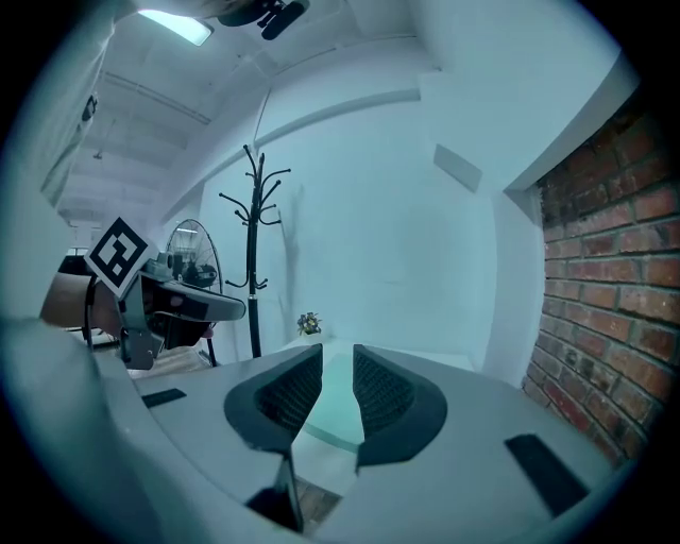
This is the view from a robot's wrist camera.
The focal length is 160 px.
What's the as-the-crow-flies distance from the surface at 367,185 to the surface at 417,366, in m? About 0.829 metres
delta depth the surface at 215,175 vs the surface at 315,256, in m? About 0.561 metres
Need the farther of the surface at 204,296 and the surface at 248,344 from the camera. The surface at 248,344
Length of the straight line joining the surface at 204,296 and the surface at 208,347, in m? About 1.302 metres
